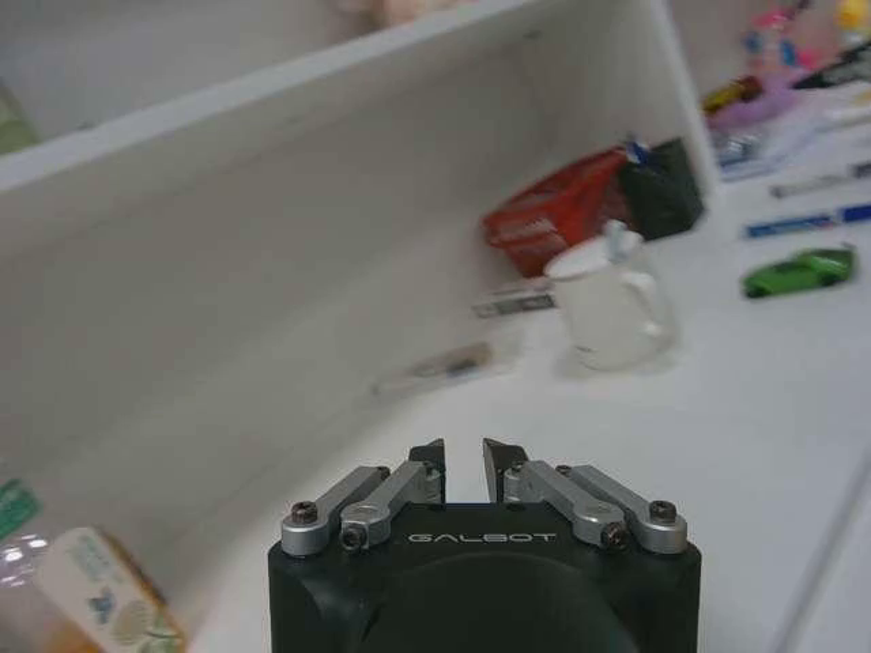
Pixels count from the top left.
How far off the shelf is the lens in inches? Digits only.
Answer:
8.6
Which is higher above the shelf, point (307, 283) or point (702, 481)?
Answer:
point (307, 283)
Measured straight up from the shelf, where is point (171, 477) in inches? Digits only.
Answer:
2.2
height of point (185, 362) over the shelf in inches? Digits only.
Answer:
6.1
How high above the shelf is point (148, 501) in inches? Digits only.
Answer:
1.9
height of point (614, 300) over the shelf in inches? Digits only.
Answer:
2.4
